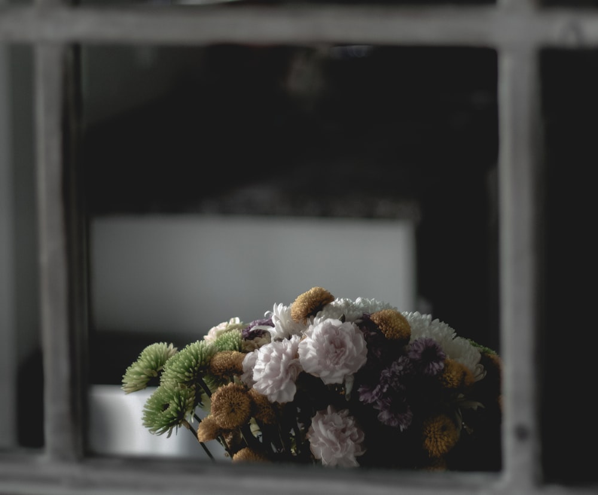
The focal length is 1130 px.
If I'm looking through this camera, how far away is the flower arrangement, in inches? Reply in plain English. 44 inches.
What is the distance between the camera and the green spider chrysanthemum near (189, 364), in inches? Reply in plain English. Roughly 44 inches.
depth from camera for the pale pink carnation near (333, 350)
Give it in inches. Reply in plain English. The pale pink carnation near (333, 350) sits about 42 inches away.
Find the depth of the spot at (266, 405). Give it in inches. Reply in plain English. About 43 inches.
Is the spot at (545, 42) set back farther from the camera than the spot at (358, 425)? No.
